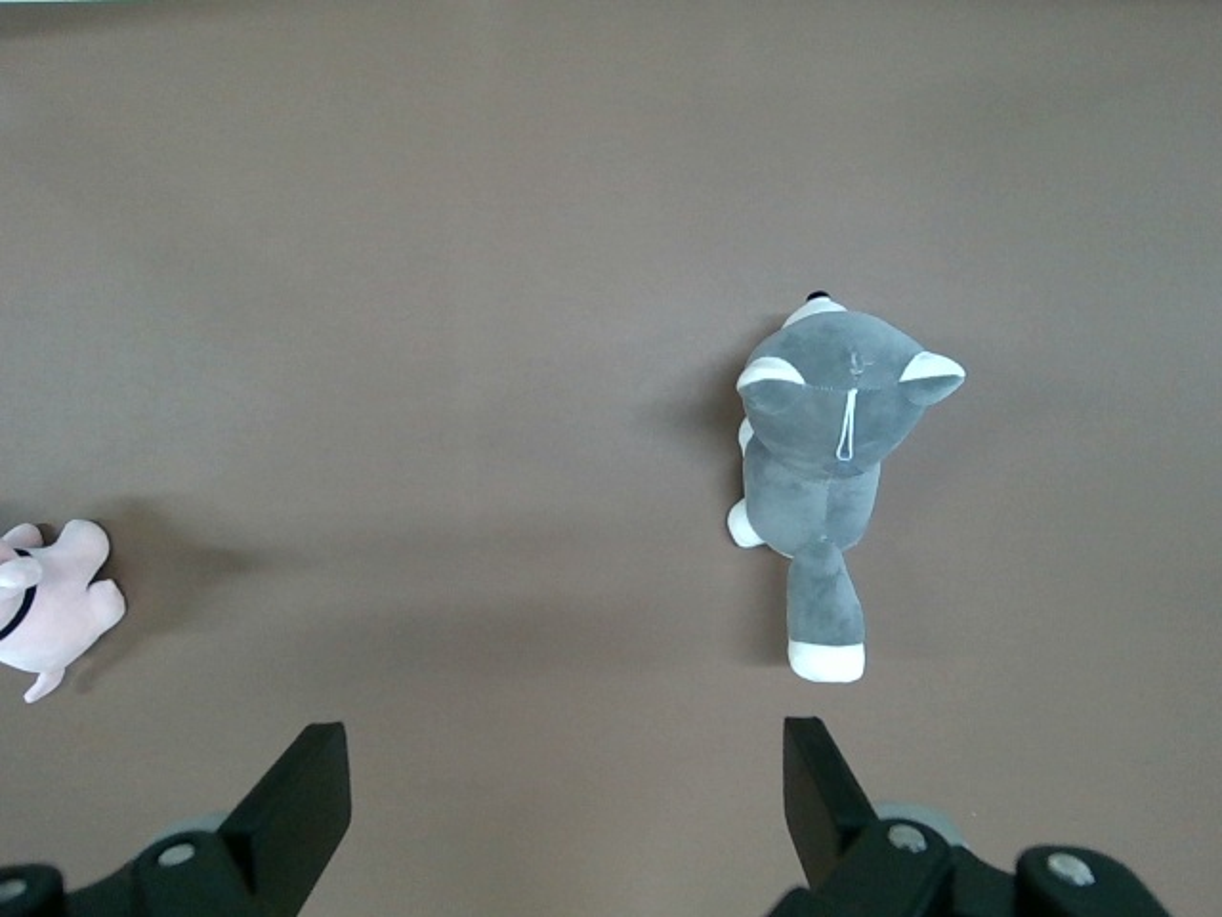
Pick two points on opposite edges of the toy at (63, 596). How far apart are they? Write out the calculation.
Actual span ≈ 12.5 cm
Edges: (63, 533), (63, 679)
Span in the image = 679 - 533 = 146 px
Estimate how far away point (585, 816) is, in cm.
63.4
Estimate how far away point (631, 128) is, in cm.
60.1
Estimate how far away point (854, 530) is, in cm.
53.7
